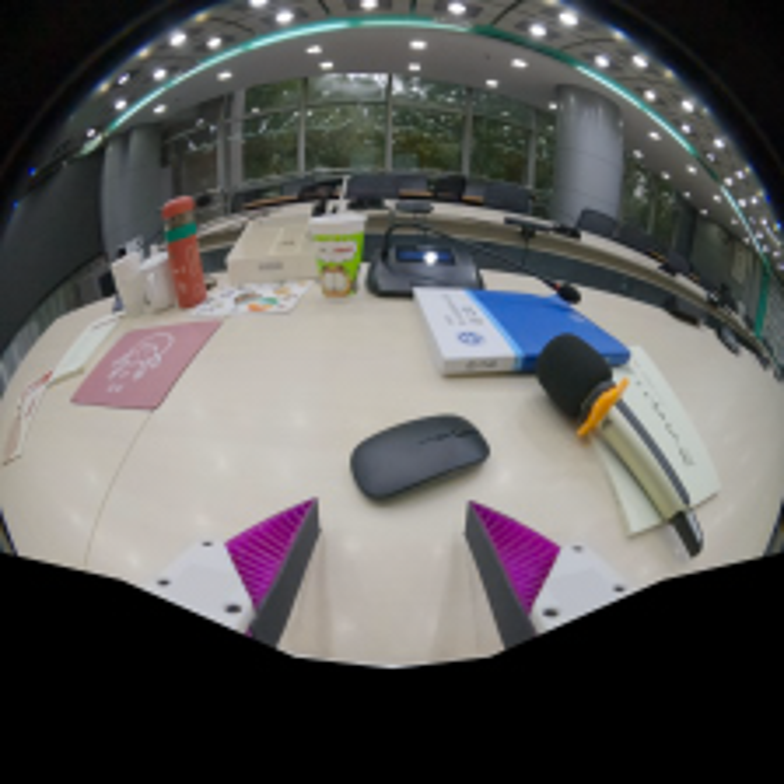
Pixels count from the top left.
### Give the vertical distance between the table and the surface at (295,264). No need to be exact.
3 cm

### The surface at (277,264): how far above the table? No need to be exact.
4 cm

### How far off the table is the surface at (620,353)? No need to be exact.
3 cm

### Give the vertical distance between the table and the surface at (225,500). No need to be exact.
0 cm

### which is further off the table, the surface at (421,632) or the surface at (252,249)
the surface at (252,249)

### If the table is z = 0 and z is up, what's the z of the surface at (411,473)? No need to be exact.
2 cm

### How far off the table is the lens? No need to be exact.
20 cm

